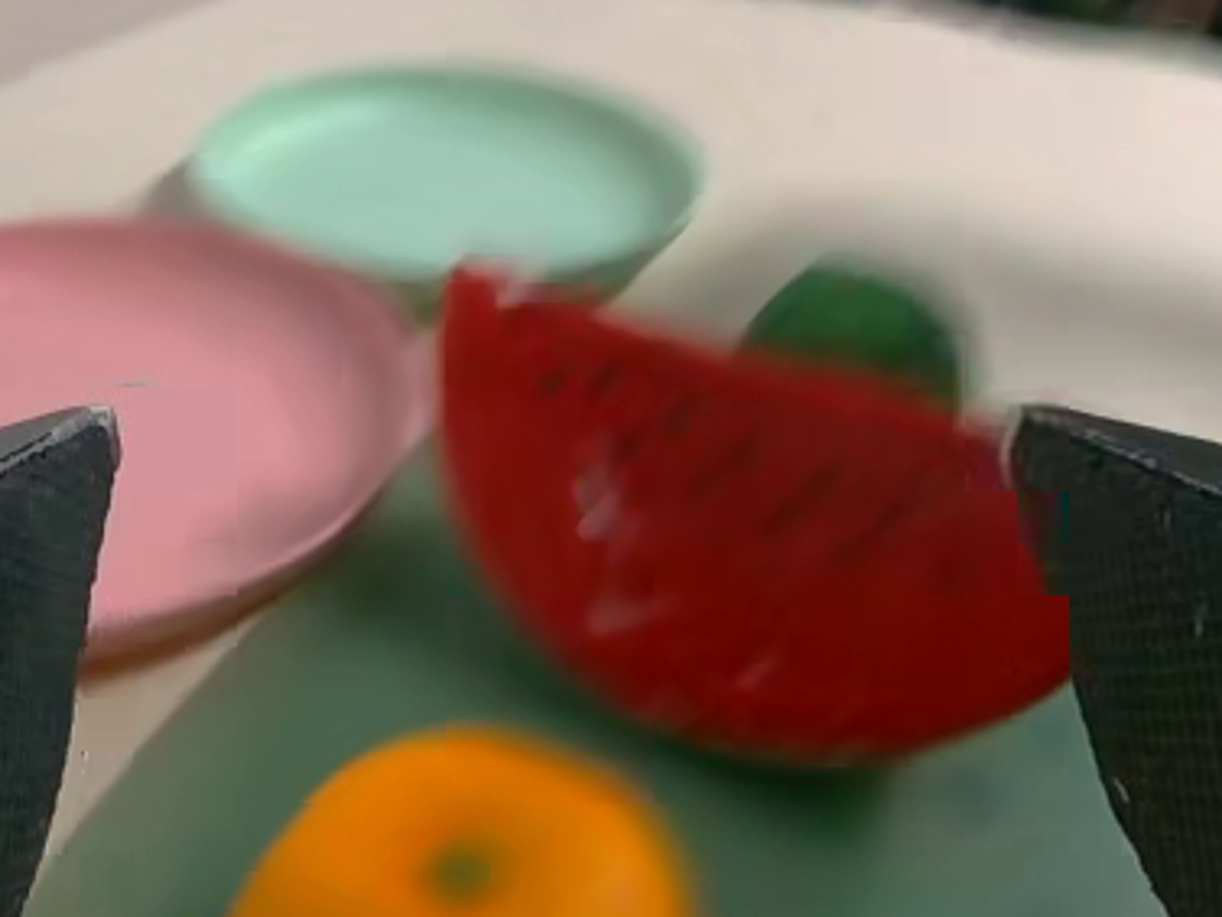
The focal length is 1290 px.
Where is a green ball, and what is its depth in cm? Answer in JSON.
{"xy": [846, 317], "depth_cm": 33.1}
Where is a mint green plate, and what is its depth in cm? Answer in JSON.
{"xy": [404, 170], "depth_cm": 51.9}
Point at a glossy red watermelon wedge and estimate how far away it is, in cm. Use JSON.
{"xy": [775, 554], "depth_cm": 25.1}
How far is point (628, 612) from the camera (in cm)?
26.5
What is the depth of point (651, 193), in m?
0.499
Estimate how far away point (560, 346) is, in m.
0.273
